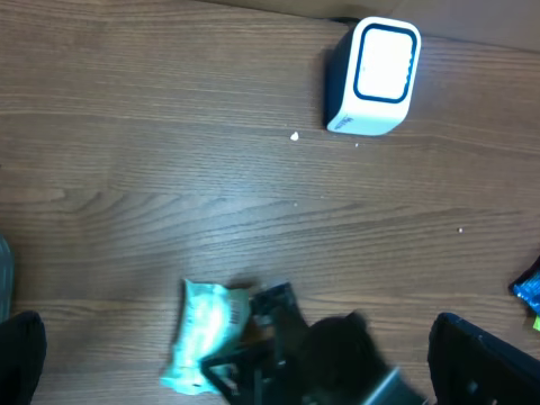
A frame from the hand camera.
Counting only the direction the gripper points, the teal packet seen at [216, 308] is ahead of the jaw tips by 9.6 inches.
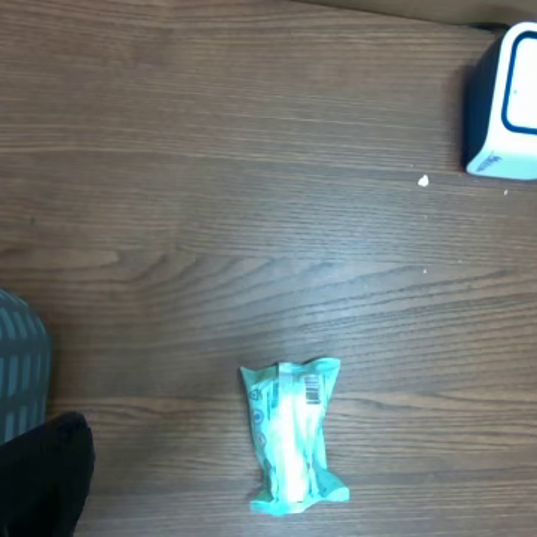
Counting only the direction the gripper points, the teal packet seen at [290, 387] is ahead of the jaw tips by 9.8 inches.
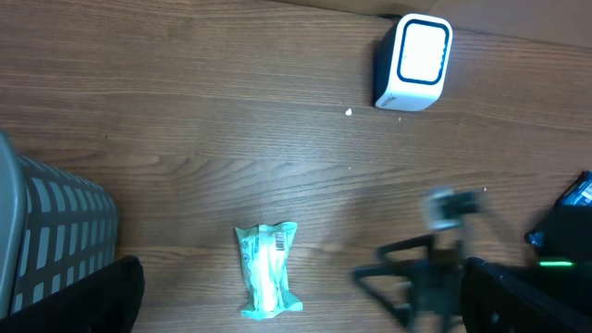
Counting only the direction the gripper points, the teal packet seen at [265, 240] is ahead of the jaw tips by 9.8 inches.
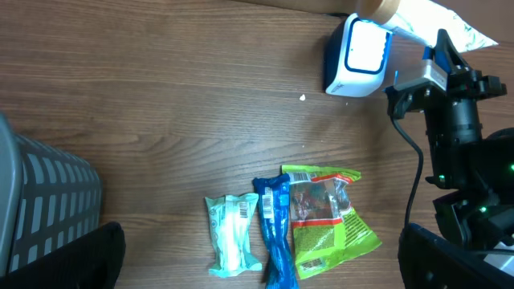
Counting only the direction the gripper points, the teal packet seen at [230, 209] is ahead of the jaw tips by 9.6 inches.
